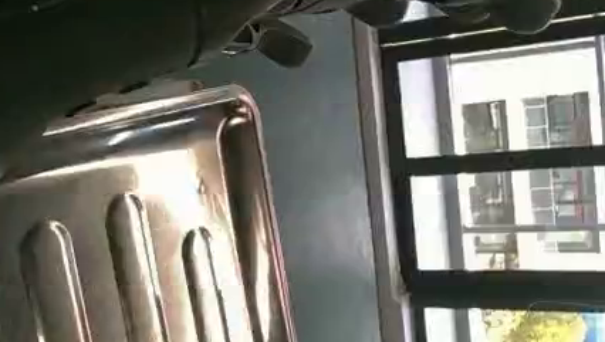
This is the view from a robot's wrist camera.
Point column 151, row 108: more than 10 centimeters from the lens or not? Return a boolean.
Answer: True
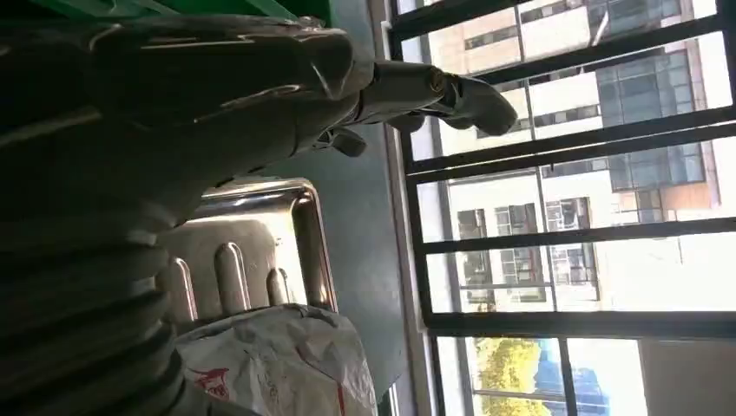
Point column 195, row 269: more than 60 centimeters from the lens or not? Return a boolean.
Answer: False
